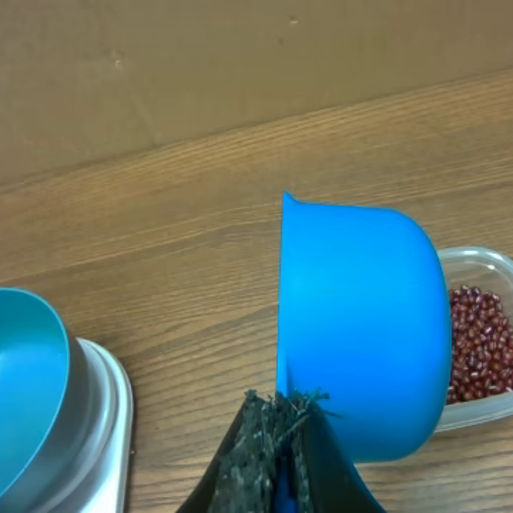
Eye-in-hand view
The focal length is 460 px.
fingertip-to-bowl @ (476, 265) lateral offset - 129 millimetres right
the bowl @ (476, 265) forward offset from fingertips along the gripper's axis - 226 millimetres
